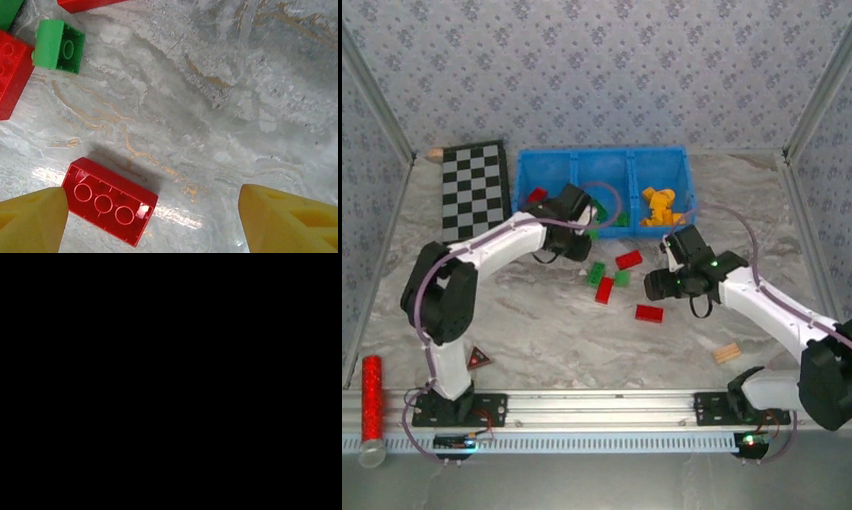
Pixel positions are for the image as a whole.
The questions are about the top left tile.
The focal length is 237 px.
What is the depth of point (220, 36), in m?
0.163
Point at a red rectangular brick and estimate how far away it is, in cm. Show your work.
Location: (110, 200)
Edges: (64, 177), (148, 222)
Size in the image = sqrt((148 - 64)^2 + (222 - 177)^2) = 95 px
Real size ≈ 6.4 cm
Depth = focal length * real size / size in the image = 237 * 6.4 / 95 = 16.0 cm
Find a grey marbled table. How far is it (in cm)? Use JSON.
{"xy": [228, 84], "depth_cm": 16.4}
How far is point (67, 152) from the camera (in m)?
0.185
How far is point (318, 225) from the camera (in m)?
0.071
